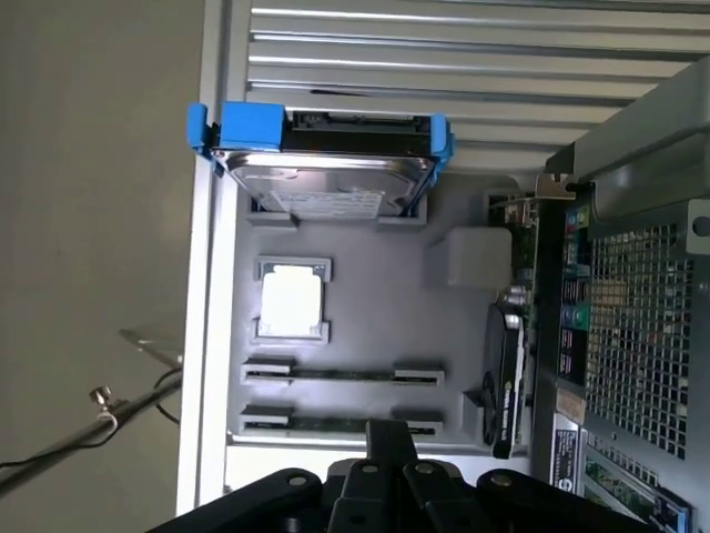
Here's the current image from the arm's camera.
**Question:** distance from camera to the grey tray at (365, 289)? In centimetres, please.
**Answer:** The z-distance from the camera to the grey tray at (365, 289) is 33.5 centimetres.

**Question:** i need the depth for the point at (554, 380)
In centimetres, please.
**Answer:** In this image, the depth of the point at (554, 380) is roughly 32.4 centimetres.

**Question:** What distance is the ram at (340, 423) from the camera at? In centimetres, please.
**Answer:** The camera sees the ram at (340, 423) at a depth of 33.1 centimetres.

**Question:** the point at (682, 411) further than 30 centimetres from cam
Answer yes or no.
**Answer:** no

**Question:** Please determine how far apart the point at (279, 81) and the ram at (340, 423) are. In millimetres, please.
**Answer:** The vector from the point at (279, 81) to the ram at (340, 423) has a length of 274 millimetres.

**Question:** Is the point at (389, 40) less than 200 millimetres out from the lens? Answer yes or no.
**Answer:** no

